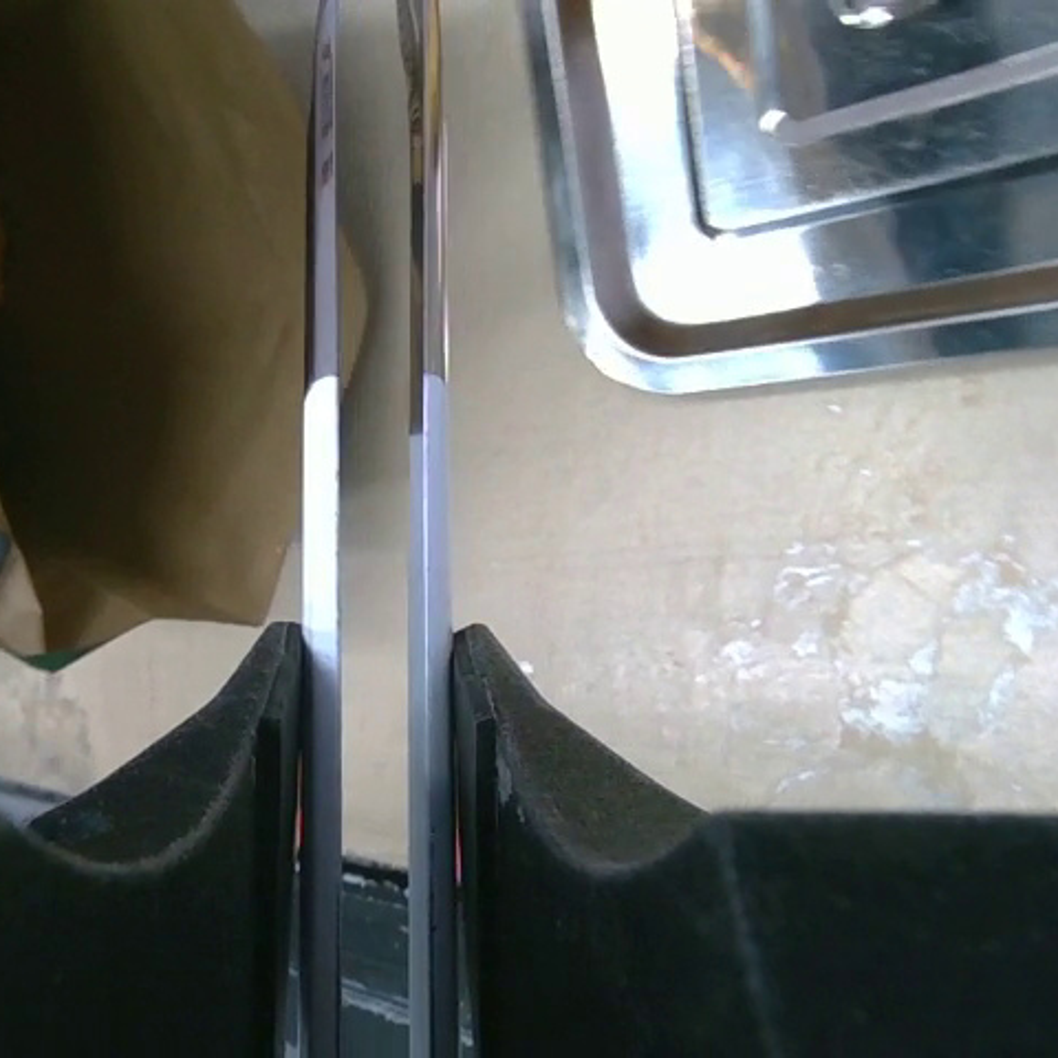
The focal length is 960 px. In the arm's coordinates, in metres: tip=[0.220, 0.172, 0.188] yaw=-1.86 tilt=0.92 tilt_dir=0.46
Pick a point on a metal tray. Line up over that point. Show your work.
Metal tray: pixel (871, 181)
Going straight down, the gripper lands at: (790, 473)
Offset right in the picture ≈ 0.014 m
Offset up in the picture ≈ 0.079 m
Picture right, in the arm's axes = (cos(yaw), sin(yaw)) = (cos(-1.86), sin(-1.86)) = (-0.285, -0.958)
Picture up, in the arm's axes = (-sin(yaw), cos(yaw)) = (0.958, -0.285)
Move = offset right × picture right + offset up × picture up = 0.014 × (-0.285, -0.958) + 0.079 × (0.958, -0.285) = (0.072, -0.036) m
New position = tip + move = (0.220, 0.172) + (0.072, -0.036) = (0.292, 0.136) m
Distance to move = √(0.072² + (-0.036)²) = 0.080 m
Already lined up (within 0.02 m)? 0.080 ≥ 0.02, so no
